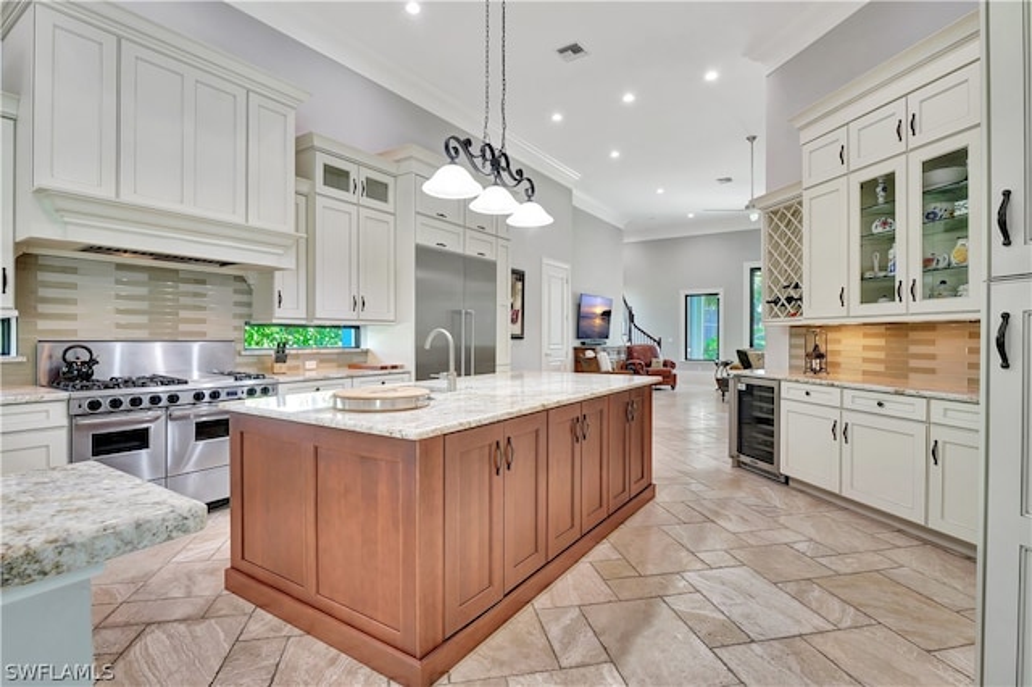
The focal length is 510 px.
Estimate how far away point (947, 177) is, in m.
3.029
